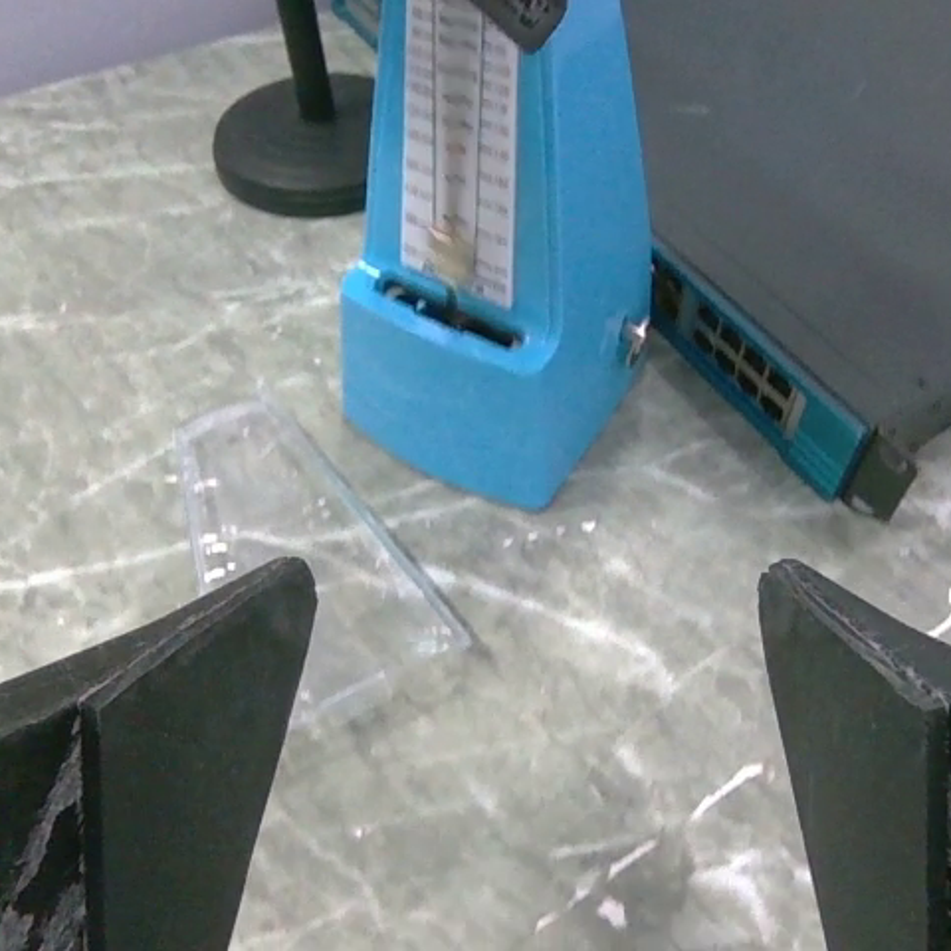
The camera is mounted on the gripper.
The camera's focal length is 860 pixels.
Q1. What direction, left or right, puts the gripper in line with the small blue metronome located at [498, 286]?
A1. left

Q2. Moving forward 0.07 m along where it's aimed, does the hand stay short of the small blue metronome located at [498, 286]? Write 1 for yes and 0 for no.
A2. 1

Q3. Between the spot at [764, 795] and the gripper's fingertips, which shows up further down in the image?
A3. the spot at [764, 795]

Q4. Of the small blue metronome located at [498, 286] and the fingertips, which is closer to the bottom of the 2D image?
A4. the fingertips

